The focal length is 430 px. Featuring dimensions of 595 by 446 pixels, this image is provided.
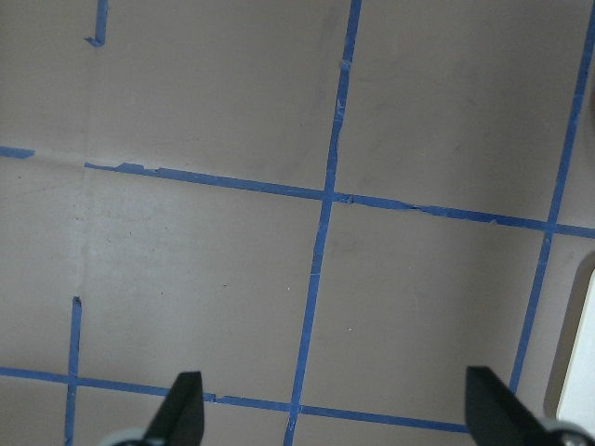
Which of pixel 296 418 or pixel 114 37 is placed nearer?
pixel 114 37

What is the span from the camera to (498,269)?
0.46 meters

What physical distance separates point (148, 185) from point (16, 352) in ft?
0.79

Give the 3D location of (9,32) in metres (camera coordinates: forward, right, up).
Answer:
(0.421, -0.284, 0.187)

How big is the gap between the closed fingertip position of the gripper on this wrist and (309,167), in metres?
0.31

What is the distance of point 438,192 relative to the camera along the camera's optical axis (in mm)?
450

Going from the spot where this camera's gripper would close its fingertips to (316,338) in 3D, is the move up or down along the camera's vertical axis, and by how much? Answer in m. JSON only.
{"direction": "down", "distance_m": 0.069}

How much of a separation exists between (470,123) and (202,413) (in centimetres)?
39.6

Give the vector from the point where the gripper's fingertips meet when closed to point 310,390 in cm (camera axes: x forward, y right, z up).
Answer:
(32.1, 0.0, -12.9)

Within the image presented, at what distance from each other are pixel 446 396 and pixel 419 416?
0.04 m

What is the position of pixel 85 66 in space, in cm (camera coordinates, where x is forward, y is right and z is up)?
(42.6, -21.1, 15.5)

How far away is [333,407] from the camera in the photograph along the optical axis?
0.48 metres

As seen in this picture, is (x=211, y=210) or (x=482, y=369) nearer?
(x=482, y=369)

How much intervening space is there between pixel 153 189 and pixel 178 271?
3.57 inches

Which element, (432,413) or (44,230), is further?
(432,413)

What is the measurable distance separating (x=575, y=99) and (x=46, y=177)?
21.53 inches

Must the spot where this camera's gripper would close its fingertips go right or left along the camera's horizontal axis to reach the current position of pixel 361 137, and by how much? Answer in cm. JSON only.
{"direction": "right", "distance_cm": 5.1}

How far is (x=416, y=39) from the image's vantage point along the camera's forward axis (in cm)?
42.7

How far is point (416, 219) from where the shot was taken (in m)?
0.45

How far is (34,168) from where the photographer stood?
44.1 centimetres

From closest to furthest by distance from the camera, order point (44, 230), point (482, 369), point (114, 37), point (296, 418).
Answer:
point (482, 369)
point (114, 37)
point (44, 230)
point (296, 418)

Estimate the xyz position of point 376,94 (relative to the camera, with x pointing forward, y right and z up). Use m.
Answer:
(0.435, 0.078, 0.130)

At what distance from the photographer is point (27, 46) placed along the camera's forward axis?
16.65 inches

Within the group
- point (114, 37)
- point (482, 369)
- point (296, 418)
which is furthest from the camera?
point (296, 418)

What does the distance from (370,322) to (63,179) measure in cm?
35.5

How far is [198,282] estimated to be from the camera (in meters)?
0.46

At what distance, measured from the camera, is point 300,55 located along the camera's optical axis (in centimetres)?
42.8
